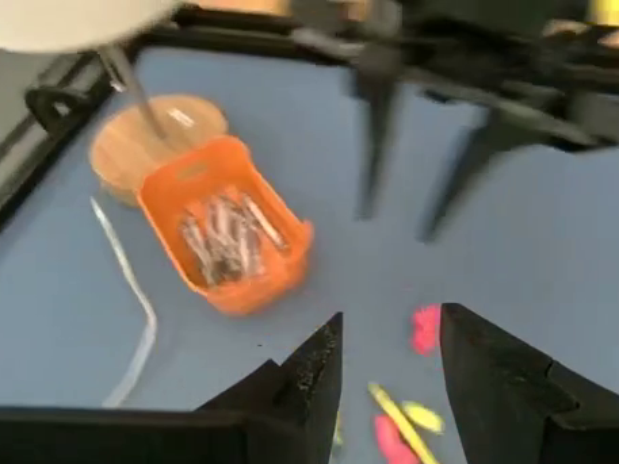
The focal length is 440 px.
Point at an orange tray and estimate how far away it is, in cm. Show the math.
Pixel: (211, 171)
Endpoints: (185, 154), (276, 297)
Size in pixels = sqrt((276 - 185)^2 + (297 - 154)^2) = 169 px
Physical size ≈ 15.3 cm
Depth = focal length * physical size / size in pixels = 440 * 15.3 / 169 = 39.8 cm
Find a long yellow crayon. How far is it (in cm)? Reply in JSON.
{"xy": [381, 397], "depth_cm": 31.8}
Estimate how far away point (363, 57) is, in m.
0.211
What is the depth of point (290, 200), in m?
0.434
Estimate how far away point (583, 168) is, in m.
0.440
